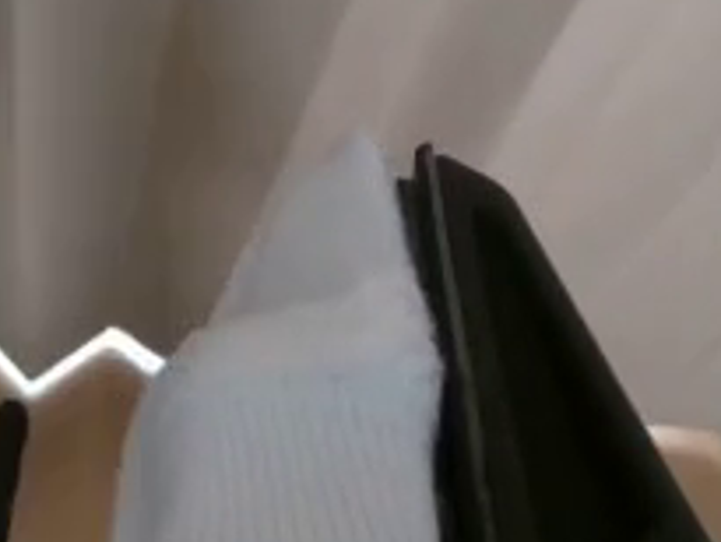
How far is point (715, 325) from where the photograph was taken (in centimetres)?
126.2

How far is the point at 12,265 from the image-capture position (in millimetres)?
1108

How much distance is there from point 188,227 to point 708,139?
500 mm

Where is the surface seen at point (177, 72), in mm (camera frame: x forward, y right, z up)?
(950, -153, 168)

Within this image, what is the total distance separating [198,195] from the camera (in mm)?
1082

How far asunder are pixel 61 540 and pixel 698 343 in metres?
0.764

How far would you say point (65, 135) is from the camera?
96.3 cm

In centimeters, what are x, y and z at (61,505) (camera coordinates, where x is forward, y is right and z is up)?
(133.0, -35.0, -27.5)

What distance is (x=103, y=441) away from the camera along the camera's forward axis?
1.371 meters

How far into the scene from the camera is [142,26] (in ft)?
2.951

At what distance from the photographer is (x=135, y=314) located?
53.34 inches

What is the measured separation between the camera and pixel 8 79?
2.812 feet

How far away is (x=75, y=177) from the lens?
103.2 centimetres

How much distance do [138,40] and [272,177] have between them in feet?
0.564

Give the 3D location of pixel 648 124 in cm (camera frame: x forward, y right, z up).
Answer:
(93.8, 23.6, 12.0)

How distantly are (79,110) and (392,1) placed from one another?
0.955 feet
